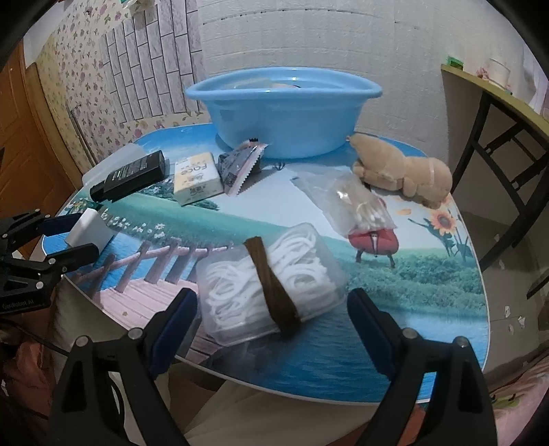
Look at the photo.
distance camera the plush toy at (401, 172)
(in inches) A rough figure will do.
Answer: approximately 7 inches
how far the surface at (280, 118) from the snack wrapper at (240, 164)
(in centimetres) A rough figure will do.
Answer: approximately 6 centimetres
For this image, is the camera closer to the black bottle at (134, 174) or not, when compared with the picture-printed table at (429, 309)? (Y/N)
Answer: N
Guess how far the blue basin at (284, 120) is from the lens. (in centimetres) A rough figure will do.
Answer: approximately 18 centimetres
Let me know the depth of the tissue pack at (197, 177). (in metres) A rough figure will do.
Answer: approximately 0.19 metres
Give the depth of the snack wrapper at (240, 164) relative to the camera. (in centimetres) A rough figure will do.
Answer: approximately 20 centimetres
